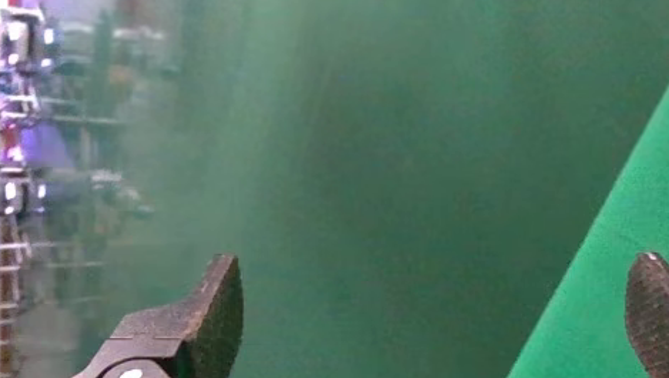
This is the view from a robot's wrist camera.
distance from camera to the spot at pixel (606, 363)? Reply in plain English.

Looks like 305 millimeters.

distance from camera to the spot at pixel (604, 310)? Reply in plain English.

It's roughly 306 millimeters from the lens.

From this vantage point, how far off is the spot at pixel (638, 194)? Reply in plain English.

It's about 292 millimeters away.

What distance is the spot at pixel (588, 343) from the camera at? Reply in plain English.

I'd say 315 millimeters.

